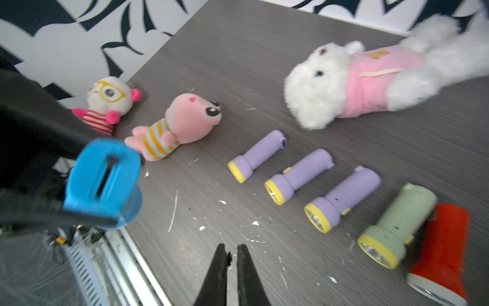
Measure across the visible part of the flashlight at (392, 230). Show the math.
Real span ≈ 12.0 cm
Edge pixels: (372, 258), (425, 188)
Apparent span = sqrt((425 - 372)^2 + (258 - 188)^2) = 88 px
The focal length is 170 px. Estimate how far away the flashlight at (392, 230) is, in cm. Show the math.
Distance from the camera = focal length * real span / apparent span = 170 * 12.0 / 88 = 23.2 cm
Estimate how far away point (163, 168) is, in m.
0.409
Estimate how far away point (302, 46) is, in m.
0.449
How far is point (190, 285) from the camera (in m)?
0.303
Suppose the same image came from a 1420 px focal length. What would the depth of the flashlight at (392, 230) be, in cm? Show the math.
Distance from the camera = focal length * real span / apparent span = 1420 * 12.0 / 88 = 193.6 cm
